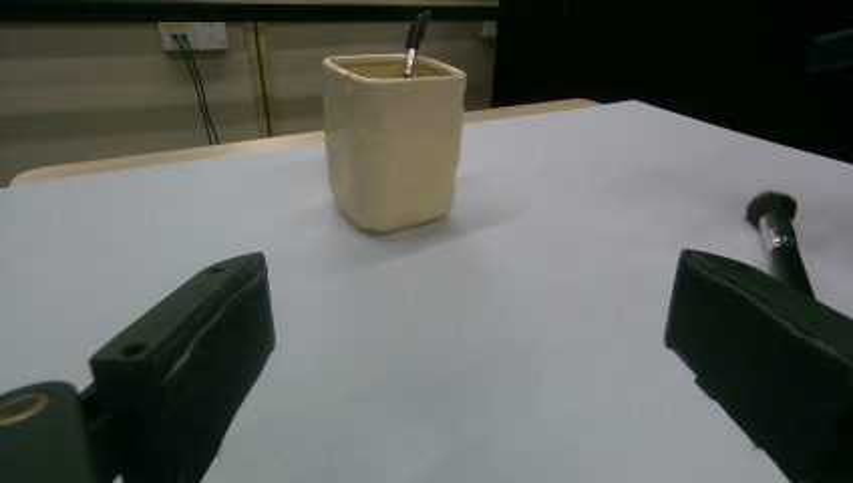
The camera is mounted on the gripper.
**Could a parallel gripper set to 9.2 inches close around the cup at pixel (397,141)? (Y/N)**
Y

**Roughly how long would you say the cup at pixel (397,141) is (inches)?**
roughly 5.3 inches

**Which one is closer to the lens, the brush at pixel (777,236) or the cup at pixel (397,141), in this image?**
the cup

